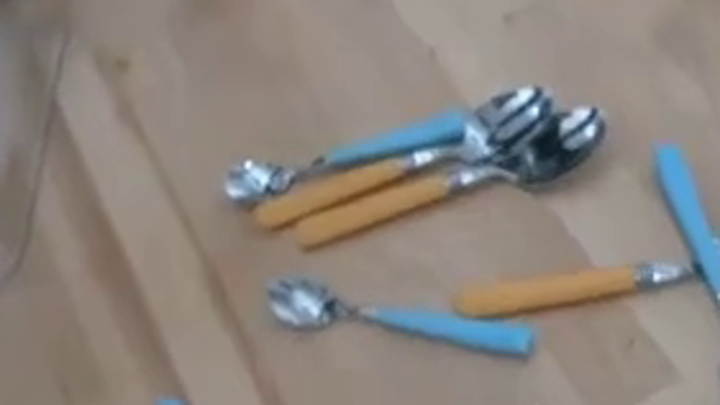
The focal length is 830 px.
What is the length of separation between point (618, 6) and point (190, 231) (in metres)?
0.301

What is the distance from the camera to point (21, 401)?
0.524 metres

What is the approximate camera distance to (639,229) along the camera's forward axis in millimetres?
441

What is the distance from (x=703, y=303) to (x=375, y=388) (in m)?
0.179

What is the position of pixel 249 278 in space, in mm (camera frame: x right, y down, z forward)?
(-67, 47, 510)

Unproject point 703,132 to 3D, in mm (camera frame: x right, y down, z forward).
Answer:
(191, -39, 455)

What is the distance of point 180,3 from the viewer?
0.637m

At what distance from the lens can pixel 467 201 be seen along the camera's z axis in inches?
19.06

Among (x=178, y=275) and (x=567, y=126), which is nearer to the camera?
(x=567, y=126)

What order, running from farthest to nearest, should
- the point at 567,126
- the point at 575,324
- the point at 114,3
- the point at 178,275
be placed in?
1. the point at 114,3
2. the point at 178,275
3. the point at 567,126
4. the point at 575,324

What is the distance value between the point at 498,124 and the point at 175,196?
0.219 m

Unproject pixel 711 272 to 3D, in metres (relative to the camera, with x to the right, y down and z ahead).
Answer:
(0.179, 0.036, 0.409)

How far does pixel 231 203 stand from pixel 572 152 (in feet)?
0.713

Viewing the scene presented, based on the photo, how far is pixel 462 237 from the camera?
47.4 cm

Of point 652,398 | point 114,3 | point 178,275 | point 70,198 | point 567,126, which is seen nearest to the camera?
point 652,398

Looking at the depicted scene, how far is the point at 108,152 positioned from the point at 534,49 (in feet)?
0.975

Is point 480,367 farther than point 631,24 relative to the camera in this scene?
No

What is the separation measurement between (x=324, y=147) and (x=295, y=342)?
129 mm

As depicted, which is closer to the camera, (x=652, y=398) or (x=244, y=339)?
(x=652, y=398)

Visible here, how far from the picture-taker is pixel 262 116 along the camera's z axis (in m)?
0.562

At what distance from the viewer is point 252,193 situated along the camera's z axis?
524mm

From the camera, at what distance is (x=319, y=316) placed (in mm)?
476

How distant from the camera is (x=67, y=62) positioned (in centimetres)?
64.8
